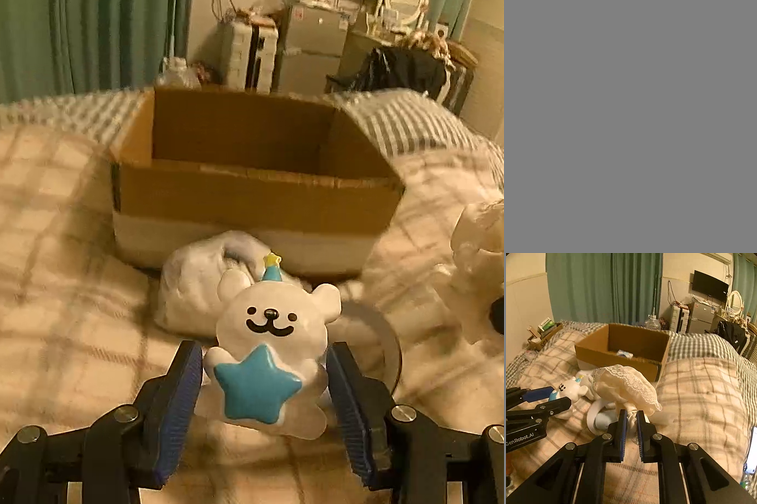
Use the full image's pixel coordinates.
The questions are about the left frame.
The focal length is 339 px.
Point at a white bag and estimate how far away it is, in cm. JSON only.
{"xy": [199, 279], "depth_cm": 19.4}
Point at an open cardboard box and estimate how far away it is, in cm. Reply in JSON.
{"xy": [254, 186], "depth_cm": 21.6}
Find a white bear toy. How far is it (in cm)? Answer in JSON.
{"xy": [271, 350], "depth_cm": 11.6}
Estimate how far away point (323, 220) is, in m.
0.24
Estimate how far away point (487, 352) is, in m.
0.20
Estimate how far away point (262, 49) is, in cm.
164.9
